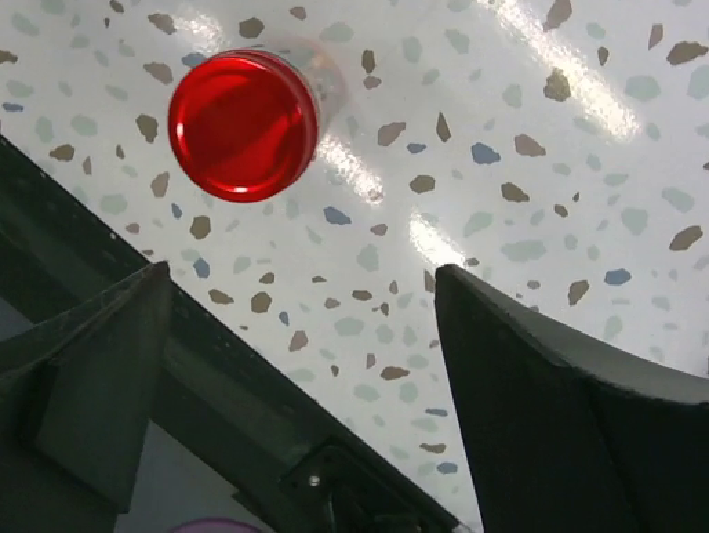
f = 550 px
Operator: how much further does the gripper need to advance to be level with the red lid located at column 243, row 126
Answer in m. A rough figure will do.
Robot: Roughly 0.09 m.
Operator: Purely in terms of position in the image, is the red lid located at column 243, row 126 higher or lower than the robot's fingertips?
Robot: Higher.
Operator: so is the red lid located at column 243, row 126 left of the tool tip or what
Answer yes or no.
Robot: Yes.
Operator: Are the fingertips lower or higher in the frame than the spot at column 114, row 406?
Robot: Higher.
